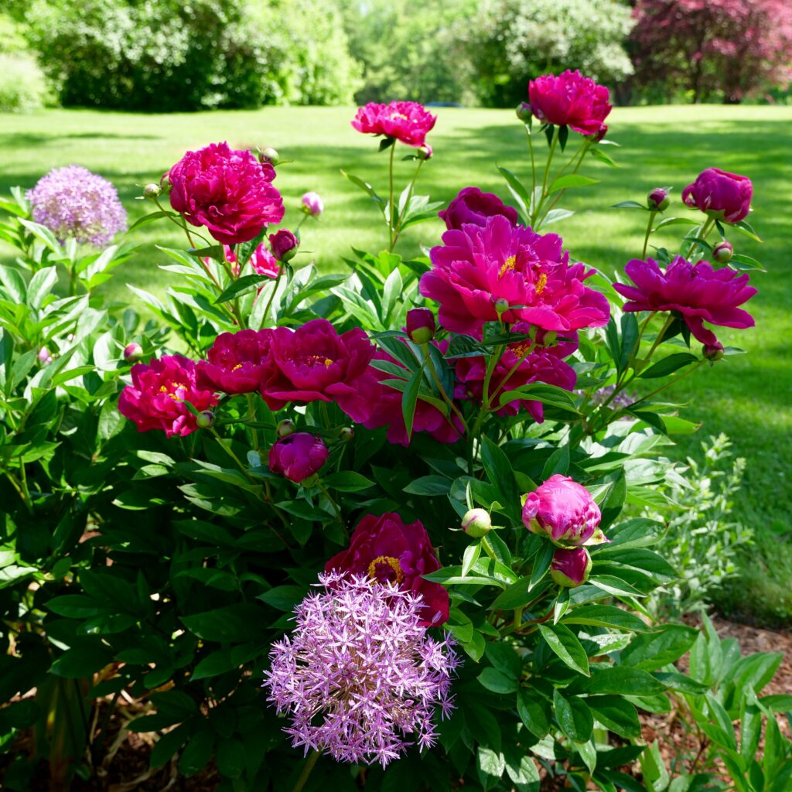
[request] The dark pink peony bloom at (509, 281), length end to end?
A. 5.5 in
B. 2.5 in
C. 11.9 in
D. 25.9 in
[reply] A
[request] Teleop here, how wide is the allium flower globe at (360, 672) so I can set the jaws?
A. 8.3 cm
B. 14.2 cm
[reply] B
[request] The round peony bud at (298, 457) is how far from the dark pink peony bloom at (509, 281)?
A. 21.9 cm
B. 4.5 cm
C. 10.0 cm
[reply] A
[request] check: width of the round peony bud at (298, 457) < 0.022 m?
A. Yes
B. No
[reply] B
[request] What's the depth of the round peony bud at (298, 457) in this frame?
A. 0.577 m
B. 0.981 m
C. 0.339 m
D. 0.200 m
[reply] B
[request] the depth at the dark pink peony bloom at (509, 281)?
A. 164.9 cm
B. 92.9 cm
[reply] B
